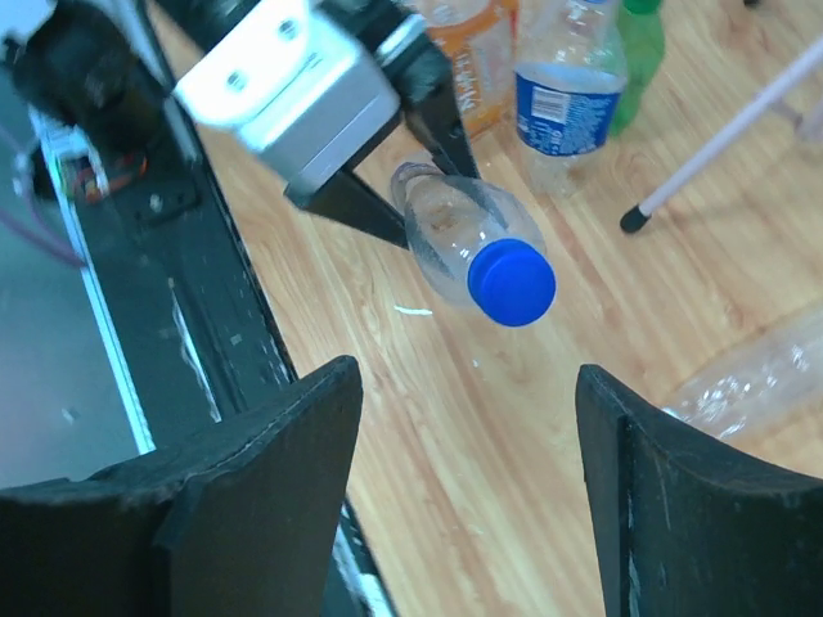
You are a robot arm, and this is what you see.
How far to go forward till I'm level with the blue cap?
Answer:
5.3 centimetres.
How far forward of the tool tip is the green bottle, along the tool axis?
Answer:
35.2 centimetres.
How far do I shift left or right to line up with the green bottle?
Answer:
12.0 centimetres right.
